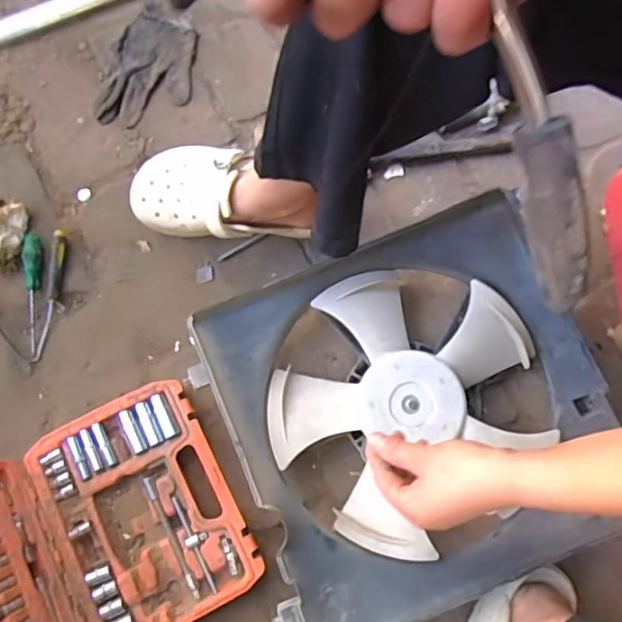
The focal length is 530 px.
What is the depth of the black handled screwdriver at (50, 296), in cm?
65.4
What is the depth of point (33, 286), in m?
0.64
